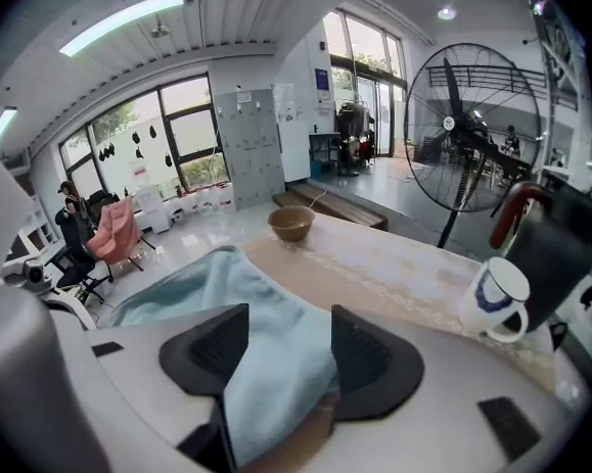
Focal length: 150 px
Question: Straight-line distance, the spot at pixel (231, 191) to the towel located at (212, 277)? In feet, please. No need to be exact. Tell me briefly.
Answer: Best guess: 8 feet.

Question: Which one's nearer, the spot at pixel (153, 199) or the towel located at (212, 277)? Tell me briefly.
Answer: Going with the towel located at (212, 277).

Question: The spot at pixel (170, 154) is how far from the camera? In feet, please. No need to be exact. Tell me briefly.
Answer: Somewhere near 7 feet.

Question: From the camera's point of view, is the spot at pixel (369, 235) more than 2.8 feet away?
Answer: No.

